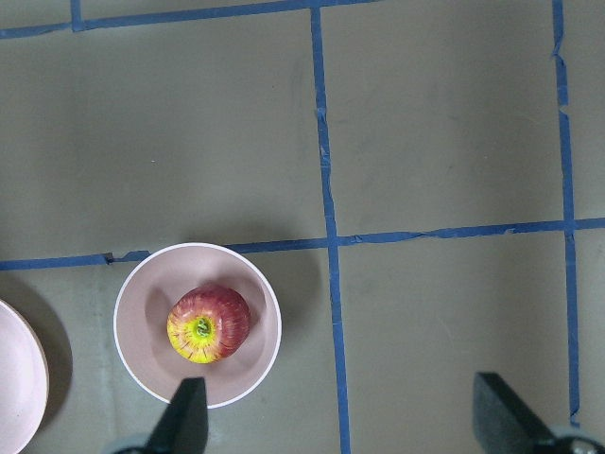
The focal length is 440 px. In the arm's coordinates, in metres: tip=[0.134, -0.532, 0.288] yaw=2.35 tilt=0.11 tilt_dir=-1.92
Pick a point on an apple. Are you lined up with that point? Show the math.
Apple: at (209, 321)
Going straight down, the gripper lands at: (330, 285)
Offset right in the image ~ -0.108 m
Offset up in the image ~ -0.023 m
Image right, in the arm's axes = (cos(yaw), sin(yaw)) = (cos(2.35), sin(2.35)) = (-0.703, 0.711)
Image up, in the arm's axes = (-sin(yaw), cos(yaw)) = (-0.711, -0.703)
Move = offset right * image right + offset up * image up = -0.108 * (-0.703, 0.711) + (-0.023) * (-0.711, -0.703) = (0.092, -0.061) m
New position = tip + move = (0.134, -0.532) + (0.092, -0.061) = (0.226, -0.593) m
Length of the move = sqrt(0.092**2 + (-0.061)**2) = 0.110 m
Lined up (within 0.02 m)? 0.110 >= 0.02, so no
